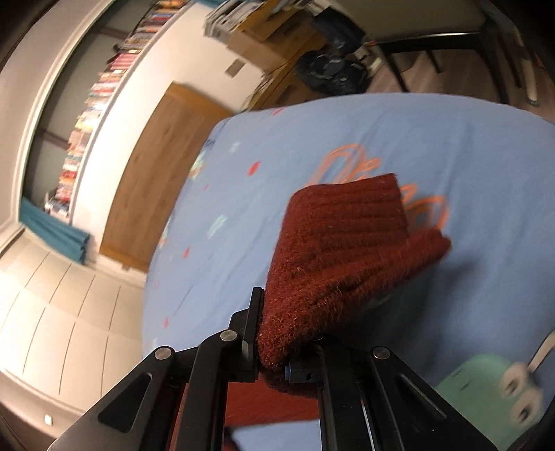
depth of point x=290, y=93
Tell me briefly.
Its depth is about 48.1 inches.
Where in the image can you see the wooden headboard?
x=156, y=166
